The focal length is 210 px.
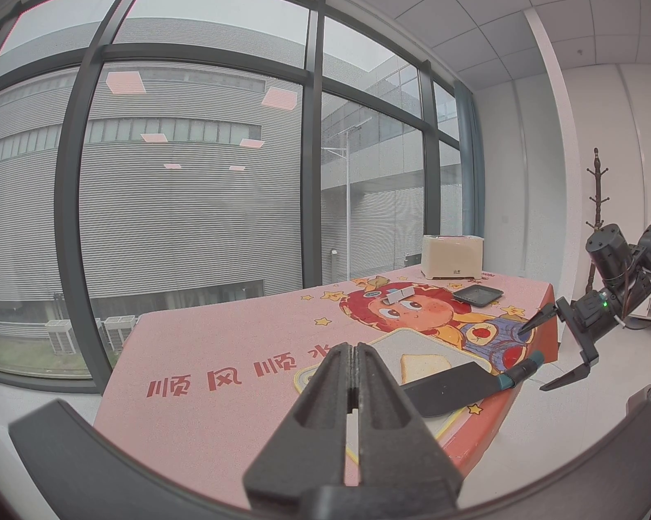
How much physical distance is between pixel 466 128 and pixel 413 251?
181.3 centimetres

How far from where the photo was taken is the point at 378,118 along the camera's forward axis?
159.1 centimetres

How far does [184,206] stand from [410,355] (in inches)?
48.18

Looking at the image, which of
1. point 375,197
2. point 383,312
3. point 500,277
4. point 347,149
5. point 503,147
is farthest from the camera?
point 503,147

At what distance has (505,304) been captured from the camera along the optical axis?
0.460m

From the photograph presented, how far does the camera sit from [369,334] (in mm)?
415

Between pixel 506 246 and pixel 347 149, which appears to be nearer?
pixel 347 149

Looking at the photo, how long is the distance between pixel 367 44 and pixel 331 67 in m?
0.626

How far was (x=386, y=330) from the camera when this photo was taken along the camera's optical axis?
1.381 ft

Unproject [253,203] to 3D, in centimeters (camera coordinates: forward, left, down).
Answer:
(124.3, 44.4, -33.5)

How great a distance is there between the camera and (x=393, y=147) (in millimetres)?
1735

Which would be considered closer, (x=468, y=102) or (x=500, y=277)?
(x=500, y=277)

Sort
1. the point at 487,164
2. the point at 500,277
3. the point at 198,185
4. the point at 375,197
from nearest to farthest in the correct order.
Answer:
the point at 500,277, the point at 198,185, the point at 375,197, the point at 487,164

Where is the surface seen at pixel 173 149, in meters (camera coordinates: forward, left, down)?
(0.932, 0.845, -0.575)

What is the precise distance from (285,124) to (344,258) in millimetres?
1051

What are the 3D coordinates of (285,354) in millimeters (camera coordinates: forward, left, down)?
(355, 69, 164)

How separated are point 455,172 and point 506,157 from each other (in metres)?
0.747

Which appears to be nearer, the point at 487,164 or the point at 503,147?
the point at 503,147

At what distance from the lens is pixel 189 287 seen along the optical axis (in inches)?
43.34

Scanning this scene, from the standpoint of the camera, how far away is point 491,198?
2.277m

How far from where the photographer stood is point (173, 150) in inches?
36.86

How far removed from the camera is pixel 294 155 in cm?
133.0

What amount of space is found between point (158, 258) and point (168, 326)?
797 millimetres
